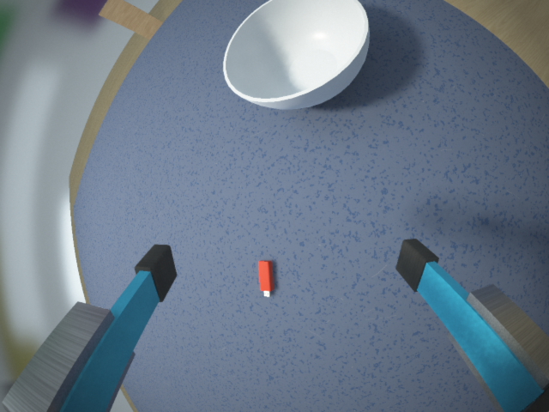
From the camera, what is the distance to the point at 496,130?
0.127 m

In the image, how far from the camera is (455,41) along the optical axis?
0.456 ft

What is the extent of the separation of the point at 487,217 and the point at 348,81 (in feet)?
0.544

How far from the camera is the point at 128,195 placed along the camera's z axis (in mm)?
419

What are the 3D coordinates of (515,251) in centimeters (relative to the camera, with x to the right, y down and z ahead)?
(20.9, 4.0, 11.5)

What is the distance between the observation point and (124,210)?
0.425 meters

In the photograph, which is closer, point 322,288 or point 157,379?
point 322,288

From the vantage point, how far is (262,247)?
0.242 metres

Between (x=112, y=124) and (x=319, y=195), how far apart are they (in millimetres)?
654

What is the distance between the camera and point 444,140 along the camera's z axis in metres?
0.155

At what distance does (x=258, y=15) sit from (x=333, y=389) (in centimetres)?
42.3

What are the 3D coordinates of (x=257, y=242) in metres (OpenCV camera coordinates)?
(-0.018, 0.040, 0.245)

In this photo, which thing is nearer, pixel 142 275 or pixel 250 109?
pixel 142 275

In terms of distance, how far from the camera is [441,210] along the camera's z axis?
0.512 ft

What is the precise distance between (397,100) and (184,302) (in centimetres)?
37.5

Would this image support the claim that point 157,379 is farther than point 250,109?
Yes

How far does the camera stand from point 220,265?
0.889 feet
